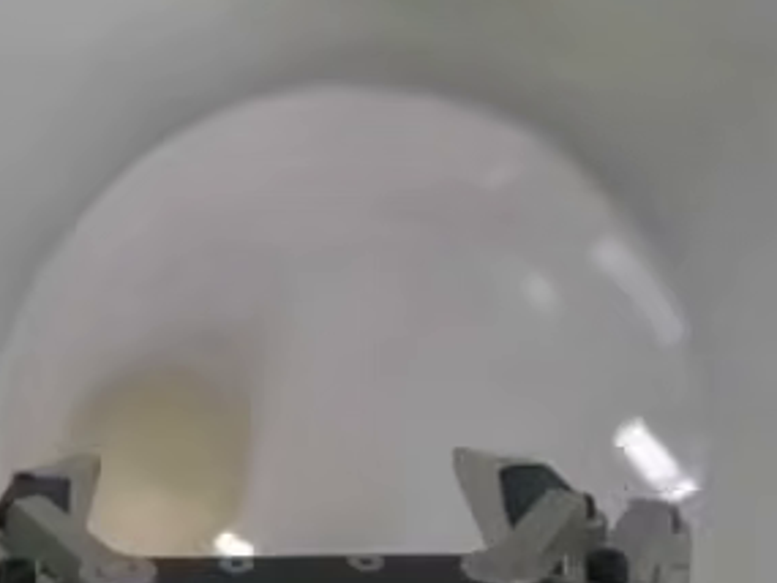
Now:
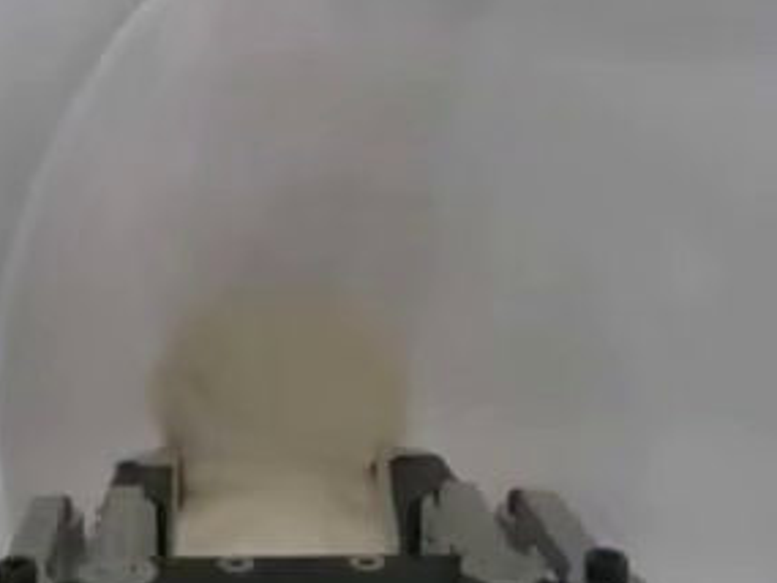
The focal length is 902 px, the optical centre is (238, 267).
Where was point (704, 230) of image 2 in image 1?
[476, 350]
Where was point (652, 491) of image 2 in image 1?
[424, 521]
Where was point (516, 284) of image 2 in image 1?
[345, 374]
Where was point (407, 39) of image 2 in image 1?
[287, 208]
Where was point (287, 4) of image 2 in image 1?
[209, 181]
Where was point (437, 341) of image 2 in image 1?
[288, 407]
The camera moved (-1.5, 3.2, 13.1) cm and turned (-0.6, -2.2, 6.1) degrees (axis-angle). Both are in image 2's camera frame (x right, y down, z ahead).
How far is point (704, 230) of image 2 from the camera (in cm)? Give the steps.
In image 1: (476, 350)
Lens distortion: small
Corrected for the turn = (476, 350) rotated by (0.6, 2.2, -6.1) degrees = (520, 313)
Parallax in x = 520 - 704 = -184 px
Pixels from centre = 520 - 238 = 282 px
Depth = (focal length * move right - pixels from centre * move ahead) / parallax = (902 * (-1.5) - 282 * 13.1) / (-184) = (-1353 - 3694.2) / (-184) = -5047.2 / (-184) = 27.4 cm
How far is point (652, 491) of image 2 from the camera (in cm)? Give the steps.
In image 1: (424, 521)
Lens distortion: small
Corrected for the turn = (424, 521) rotated by (0.6, 2.2, -6.1) degrees = (485, 490)
Parallax in x = 485 - 652 = -167 px
Pixels from centre = 485 - 238 = 247 px
Depth = (focal length * move right - pixels from centre * move ahead) / parallax = (902 * (-1.5) - 247 * 13.1) / (-167) = (-1353 - 3235.7) / (-167) = -4588.7 / (-167) = 27.5 cm
